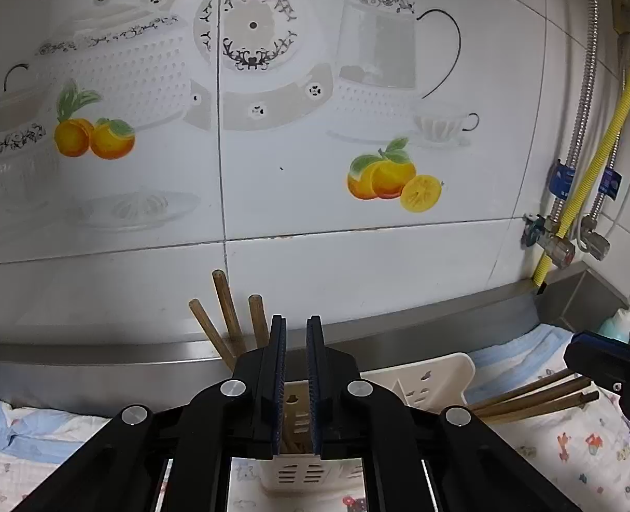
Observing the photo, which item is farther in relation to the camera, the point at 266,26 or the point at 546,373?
the point at 546,373

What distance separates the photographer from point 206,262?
25.6 cm

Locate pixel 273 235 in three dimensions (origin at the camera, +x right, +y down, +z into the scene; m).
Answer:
(-0.034, -0.017, 0.260)

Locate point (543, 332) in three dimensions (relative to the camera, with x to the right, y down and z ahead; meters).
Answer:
(0.416, 0.142, 0.459)

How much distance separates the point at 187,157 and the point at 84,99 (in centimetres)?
9.1

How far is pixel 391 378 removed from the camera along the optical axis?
257mm

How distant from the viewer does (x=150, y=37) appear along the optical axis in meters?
0.151

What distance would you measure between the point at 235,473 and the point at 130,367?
158 mm

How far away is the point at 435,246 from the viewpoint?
1.060ft

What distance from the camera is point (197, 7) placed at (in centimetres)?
15.0

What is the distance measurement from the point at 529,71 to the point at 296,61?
0.832ft

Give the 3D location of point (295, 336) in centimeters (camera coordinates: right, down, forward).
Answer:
(-1.9, 8.2, 31.8)

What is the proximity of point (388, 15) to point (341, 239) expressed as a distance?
0.635 feet

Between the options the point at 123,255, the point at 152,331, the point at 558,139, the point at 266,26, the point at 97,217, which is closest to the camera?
the point at 266,26

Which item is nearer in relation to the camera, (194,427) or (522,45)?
(194,427)

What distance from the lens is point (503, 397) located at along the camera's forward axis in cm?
21.5

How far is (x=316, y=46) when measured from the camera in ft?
0.616

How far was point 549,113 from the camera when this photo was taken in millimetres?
273

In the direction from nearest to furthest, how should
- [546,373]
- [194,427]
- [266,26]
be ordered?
[194,427] → [266,26] → [546,373]

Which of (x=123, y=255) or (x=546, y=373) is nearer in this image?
(x=123, y=255)

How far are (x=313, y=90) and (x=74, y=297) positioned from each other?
0.272 meters

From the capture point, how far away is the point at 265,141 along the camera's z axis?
0.216m

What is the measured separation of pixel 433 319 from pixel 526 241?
0.581 feet
